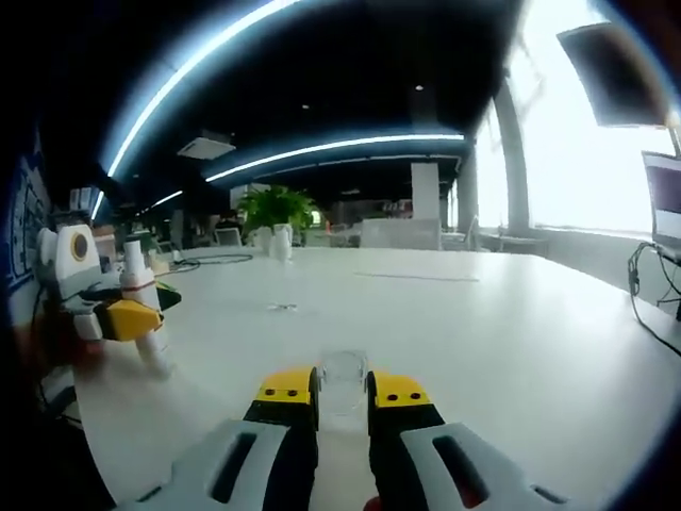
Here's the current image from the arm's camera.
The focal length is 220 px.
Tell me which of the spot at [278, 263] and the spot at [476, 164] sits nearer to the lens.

The spot at [278, 263]

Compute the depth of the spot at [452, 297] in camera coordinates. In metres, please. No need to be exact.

0.3 m

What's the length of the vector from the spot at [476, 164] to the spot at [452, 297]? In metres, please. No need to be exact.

4.1 m

